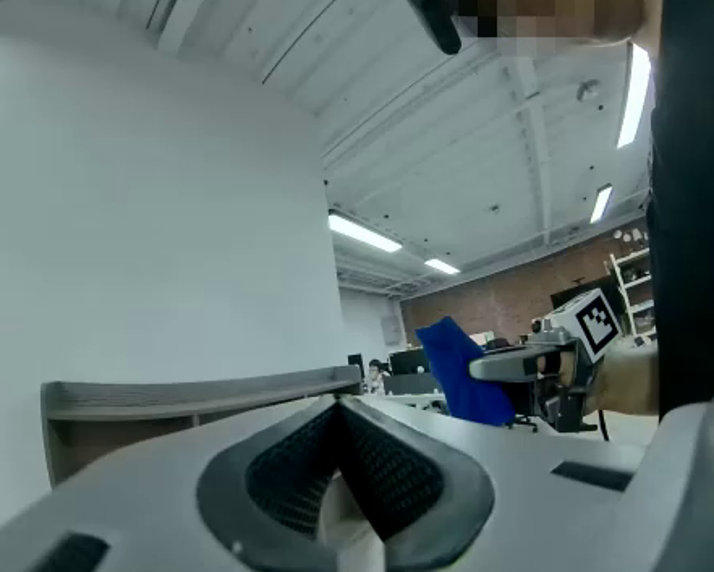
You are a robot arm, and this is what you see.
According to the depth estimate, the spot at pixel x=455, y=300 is 534 cm from the camera.
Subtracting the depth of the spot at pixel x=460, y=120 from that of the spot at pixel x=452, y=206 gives 126 cm.
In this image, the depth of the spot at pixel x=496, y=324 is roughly 490 cm.
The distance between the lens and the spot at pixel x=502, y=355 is 26 cm.
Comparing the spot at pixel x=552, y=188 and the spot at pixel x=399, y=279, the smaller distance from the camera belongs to the spot at pixel x=552, y=188.
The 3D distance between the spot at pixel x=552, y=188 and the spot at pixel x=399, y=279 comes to 291 cm.
